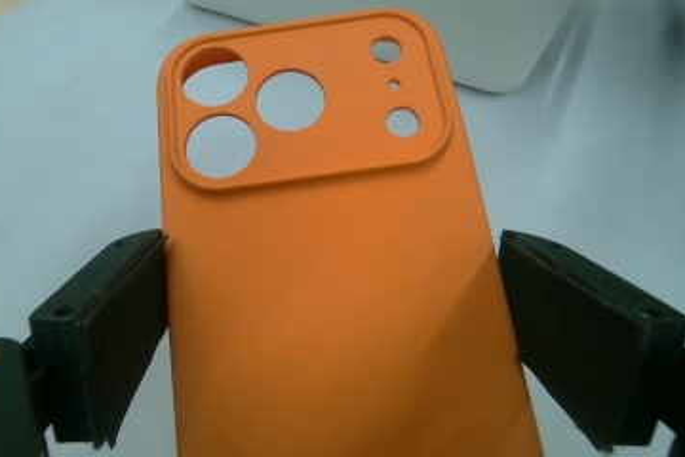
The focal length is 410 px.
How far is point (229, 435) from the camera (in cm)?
7.9
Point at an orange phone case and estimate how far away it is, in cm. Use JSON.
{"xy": [345, 351], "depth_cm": 8.1}
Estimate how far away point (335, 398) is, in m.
0.08
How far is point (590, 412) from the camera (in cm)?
6.2
